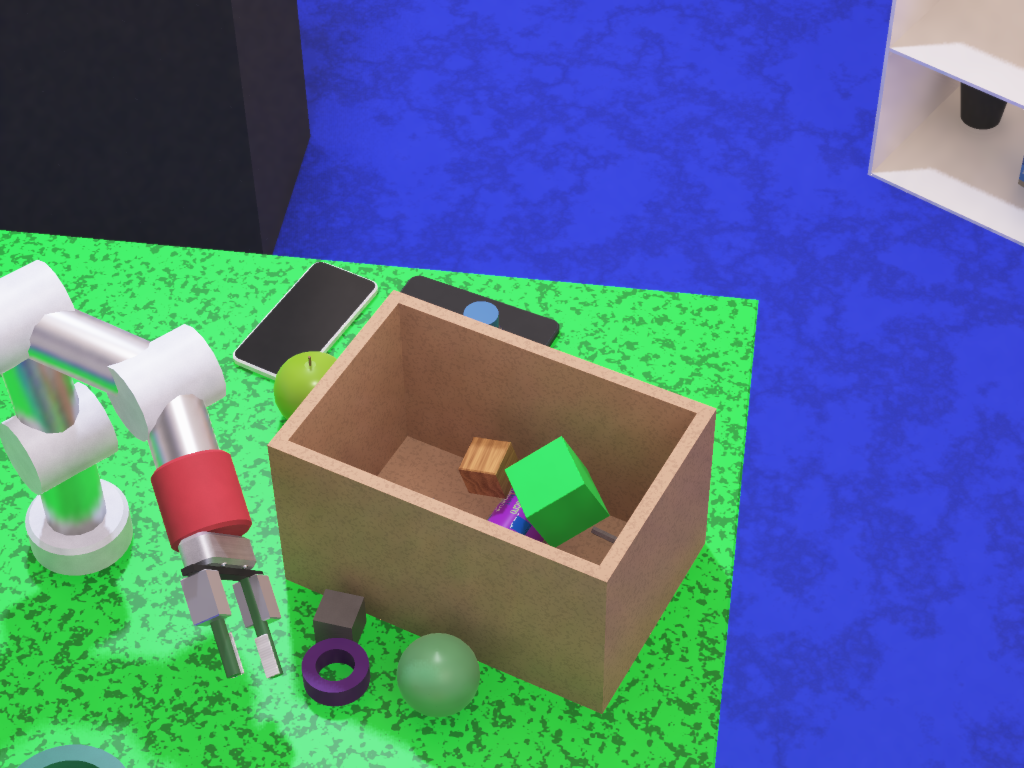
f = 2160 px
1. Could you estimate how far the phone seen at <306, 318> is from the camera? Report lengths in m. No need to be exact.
2.0m.
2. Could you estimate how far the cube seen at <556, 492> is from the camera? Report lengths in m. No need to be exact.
1.7m.
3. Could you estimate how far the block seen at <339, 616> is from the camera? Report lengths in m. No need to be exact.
1.8m.
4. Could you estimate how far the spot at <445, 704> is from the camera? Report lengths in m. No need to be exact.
1.7m.
